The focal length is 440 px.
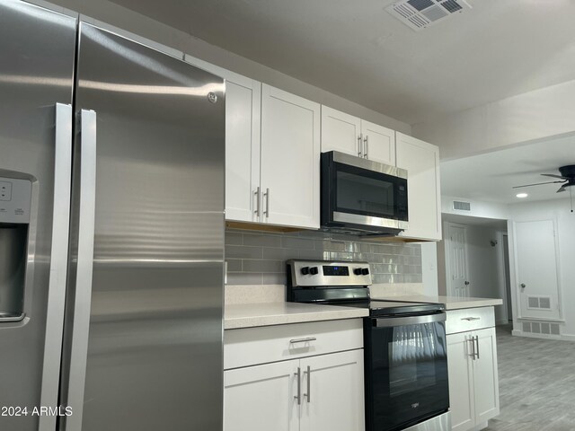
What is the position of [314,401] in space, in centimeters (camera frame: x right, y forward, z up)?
(12, 196, -84)

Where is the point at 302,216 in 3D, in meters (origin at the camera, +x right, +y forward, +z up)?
(0.08, 2.45, -0.01)

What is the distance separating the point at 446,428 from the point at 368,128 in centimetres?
194

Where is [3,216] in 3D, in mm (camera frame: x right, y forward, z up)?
(-657, 1010, -3)

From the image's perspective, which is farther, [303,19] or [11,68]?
[303,19]

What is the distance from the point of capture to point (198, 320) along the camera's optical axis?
1373 millimetres

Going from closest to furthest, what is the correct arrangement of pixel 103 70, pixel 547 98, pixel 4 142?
pixel 4 142 < pixel 103 70 < pixel 547 98

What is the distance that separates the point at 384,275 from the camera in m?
3.46

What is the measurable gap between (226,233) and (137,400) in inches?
53.7

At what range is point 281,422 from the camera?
1832mm

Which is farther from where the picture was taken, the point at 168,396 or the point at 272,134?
the point at 272,134

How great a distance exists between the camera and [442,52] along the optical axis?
262 centimetres

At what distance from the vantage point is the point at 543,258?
7895mm

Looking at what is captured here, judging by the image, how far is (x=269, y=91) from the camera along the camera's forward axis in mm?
2359

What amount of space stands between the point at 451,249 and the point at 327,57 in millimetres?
6904

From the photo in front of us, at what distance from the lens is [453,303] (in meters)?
2.88

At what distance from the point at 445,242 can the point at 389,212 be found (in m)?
6.02

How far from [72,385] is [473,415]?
9.23ft

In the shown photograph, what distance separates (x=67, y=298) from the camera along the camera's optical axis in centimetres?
108

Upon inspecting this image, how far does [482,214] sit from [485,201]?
24 centimetres

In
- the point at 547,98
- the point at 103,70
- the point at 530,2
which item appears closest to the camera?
the point at 103,70

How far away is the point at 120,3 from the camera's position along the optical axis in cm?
215

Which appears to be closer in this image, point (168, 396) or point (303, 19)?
point (168, 396)
